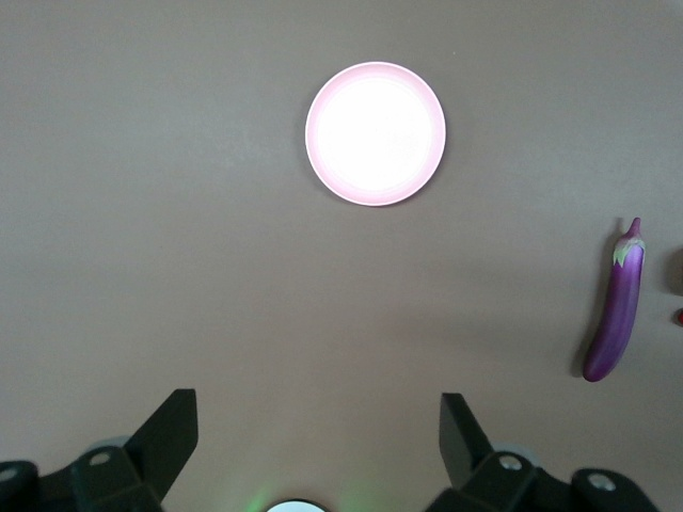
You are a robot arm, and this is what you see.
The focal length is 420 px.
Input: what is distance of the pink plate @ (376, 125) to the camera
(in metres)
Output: roughly 0.599 m
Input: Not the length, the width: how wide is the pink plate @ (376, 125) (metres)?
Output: roughly 0.196 m
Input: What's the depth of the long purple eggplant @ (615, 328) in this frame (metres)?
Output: roughly 0.600 m
